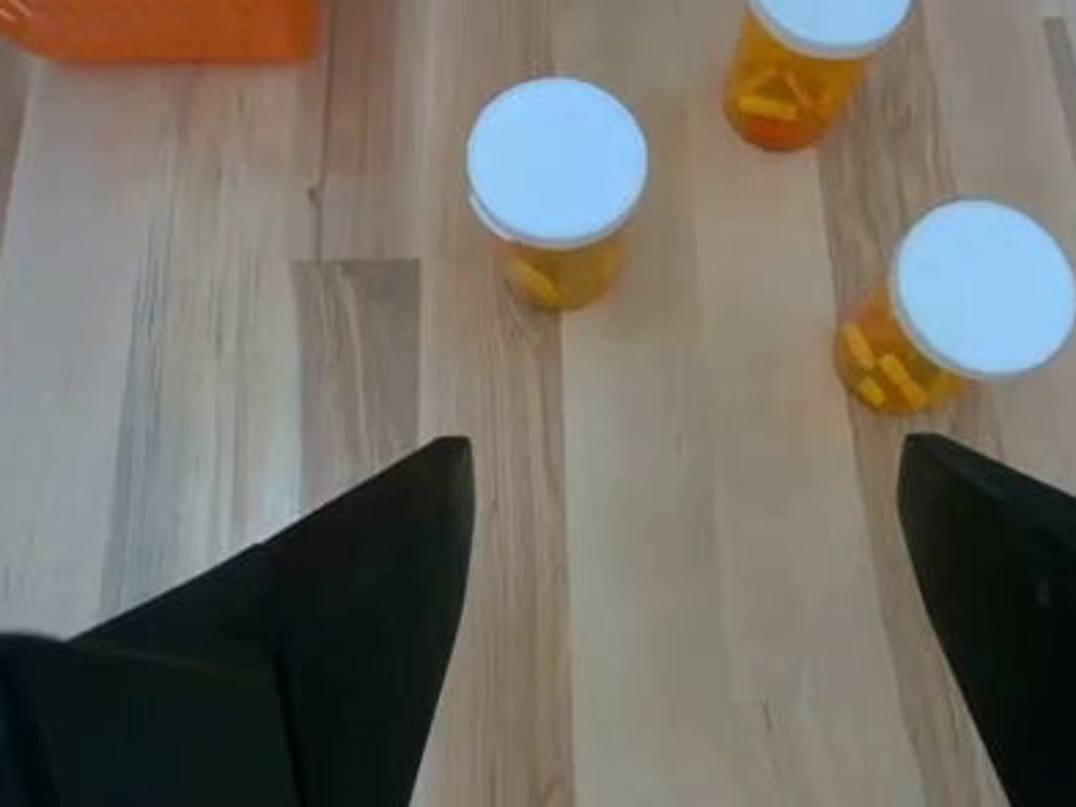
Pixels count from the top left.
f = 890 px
Teleop here, how wide is the round white cap seen at (984, 289) so I can set the jaws?
[a] 6.1 inches
[b] 1.7 inches
[c] 2.6 inches
[d] 4.0 inches
[b]
Along the viewing direction, how far away is the round white cap seen at (984, 289)?
[a] 18.3 inches
[b] 8.5 inches
[c] 84.7 inches
[d] 39.3 inches
[b]
